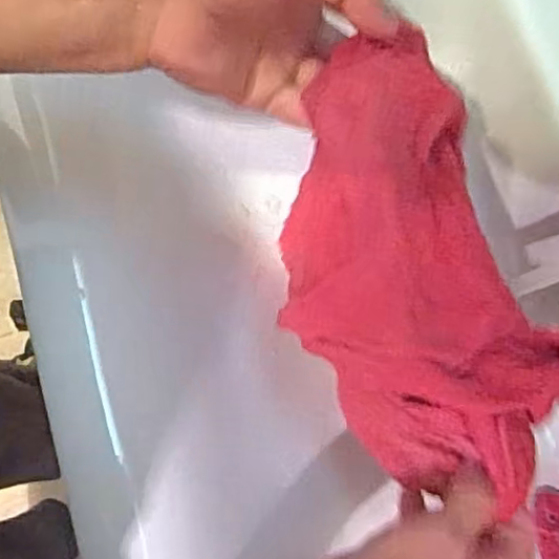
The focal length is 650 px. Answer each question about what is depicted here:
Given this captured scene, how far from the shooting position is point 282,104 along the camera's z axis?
0.926ft

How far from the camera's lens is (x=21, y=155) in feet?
1.138

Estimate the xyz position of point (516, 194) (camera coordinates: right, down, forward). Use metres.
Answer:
(0.155, -0.055, 0.422)

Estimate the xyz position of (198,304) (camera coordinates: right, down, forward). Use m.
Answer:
(-0.047, 0.015, 0.381)

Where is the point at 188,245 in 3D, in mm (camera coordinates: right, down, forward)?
(-54, -20, 389)

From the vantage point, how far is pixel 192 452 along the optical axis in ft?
1.127

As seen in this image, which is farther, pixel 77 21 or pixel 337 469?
pixel 337 469

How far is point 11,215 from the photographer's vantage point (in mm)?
329

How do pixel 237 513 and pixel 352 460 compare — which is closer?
pixel 237 513

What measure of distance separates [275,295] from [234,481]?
118mm

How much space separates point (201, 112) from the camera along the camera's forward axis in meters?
0.424

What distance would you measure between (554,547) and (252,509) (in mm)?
189

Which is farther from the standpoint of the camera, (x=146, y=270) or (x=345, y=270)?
(x=146, y=270)

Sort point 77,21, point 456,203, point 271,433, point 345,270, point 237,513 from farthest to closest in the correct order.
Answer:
point 271,433
point 237,513
point 456,203
point 345,270
point 77,21

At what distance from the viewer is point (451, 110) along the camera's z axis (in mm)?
289

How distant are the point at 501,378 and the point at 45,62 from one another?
22.3 cm

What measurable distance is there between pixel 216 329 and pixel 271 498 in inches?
3.92

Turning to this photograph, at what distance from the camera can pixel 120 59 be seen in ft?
0.791

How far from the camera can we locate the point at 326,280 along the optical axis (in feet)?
0.896

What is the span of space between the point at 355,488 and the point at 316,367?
0.252 feet

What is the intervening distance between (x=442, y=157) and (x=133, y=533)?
222 millimetres

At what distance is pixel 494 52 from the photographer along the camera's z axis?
40.1 cm

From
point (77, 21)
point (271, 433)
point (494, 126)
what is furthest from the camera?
point (494, 126)
